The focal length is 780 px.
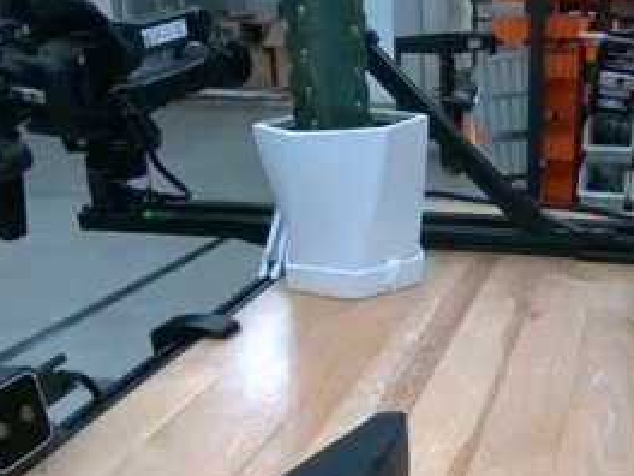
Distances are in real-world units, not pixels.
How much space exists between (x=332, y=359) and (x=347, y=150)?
166mm

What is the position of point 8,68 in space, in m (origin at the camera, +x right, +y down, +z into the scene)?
(-0.255, -0.142, 0.757)

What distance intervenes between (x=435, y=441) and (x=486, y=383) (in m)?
0.078

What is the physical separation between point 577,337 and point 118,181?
53.5cm

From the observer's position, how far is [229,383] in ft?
1.721

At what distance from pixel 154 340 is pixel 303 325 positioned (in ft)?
0.354

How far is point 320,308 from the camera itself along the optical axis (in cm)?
63.9

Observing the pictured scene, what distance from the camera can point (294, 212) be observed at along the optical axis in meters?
0.662

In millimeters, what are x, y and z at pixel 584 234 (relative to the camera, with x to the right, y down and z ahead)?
(254, -5, 710)

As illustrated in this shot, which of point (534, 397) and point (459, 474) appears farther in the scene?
point (534, 397)

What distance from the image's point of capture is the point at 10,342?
2815 millimetres

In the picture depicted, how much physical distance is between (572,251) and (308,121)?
275 millimetres

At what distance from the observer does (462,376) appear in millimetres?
504

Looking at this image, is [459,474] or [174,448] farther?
[174,448]

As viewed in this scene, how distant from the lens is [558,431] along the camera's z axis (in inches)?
16.73

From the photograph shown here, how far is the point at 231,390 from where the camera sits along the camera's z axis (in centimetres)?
51.6

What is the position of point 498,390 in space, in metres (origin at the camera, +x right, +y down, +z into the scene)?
(0.116, 0.097, 0.480)

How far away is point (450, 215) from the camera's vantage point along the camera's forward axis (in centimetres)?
81.4

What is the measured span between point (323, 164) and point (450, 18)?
4818 mm

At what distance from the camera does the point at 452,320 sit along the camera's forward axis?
595 mm
